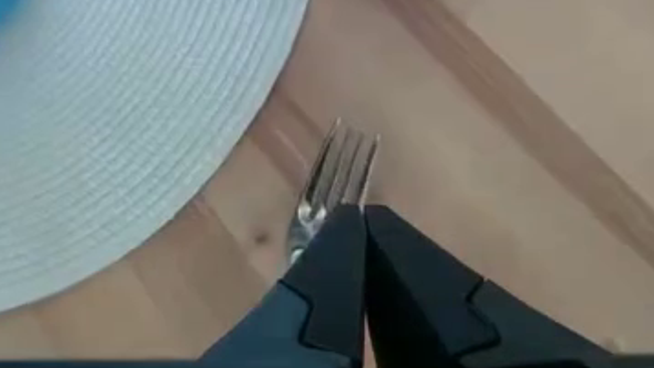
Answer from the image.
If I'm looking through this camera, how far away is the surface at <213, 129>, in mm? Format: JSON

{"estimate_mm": 255}

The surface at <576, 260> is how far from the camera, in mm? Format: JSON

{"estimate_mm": 220}

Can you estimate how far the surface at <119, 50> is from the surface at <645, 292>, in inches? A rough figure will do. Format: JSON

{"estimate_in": 9}

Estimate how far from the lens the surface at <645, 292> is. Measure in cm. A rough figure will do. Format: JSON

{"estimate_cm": 21}

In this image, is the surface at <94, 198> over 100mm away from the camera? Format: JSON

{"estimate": true}

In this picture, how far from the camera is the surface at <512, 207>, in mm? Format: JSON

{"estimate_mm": 227}

